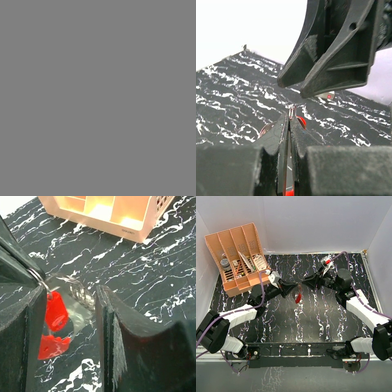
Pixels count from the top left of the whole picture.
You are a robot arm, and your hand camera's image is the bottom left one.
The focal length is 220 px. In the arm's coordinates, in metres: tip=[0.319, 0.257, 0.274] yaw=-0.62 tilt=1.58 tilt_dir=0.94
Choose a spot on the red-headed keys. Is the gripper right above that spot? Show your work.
Red-headed keys: at (55, 308)
Spot straight below the gripper: (124, 374)
Error right in the image ≈ -0.023 m
Error up in the image ≈ 0.003 m
Image right, in the arm's axes = (cos(yaw), sin(yaw)) = (cos(-0.62), sin(-0.62)) = (0.814, -0.581)
Image up, in the arm's axes = (-sin(yaw), cos(yaw)) = (0.581, 0.814)
Move = error right · image right + error up · image up = -0.023 · (0.814, -0.581) + 0.003 · (0.581, 0.814) = (-0.017, 0.016) m
New position = tip + move = (0.319, 0.257) + (-0.017, 0.016) = (0.302, 0.273) m
Length of the move = √((-0.017)² + 0.016²) = 0.023 m
Lined up (within 0.02 m)? 0.023 ≥ 0.02, so no
